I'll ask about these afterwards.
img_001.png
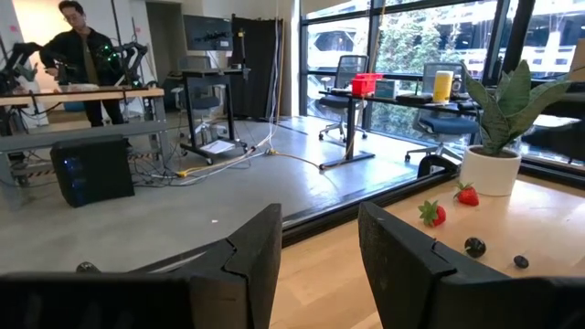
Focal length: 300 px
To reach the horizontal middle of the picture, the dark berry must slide left.
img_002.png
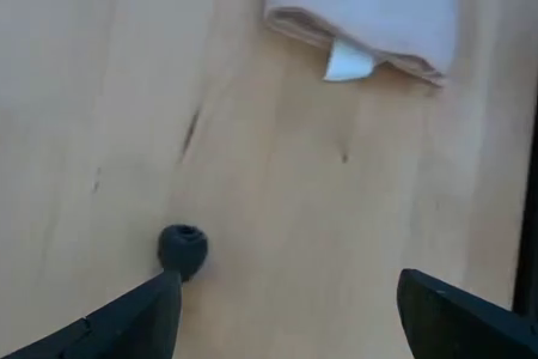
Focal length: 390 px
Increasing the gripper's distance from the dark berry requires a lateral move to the right.
